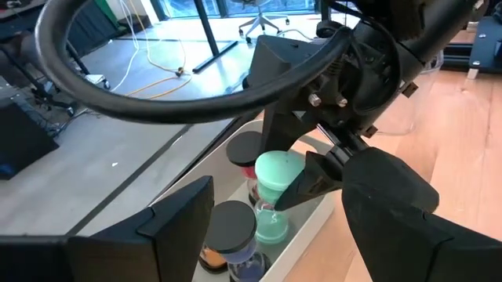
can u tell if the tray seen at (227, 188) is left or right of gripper left
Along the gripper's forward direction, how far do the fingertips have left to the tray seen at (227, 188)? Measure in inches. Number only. 8.2
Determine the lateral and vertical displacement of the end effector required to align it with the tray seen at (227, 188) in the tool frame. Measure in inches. 1.8 to the left, 4.8 down
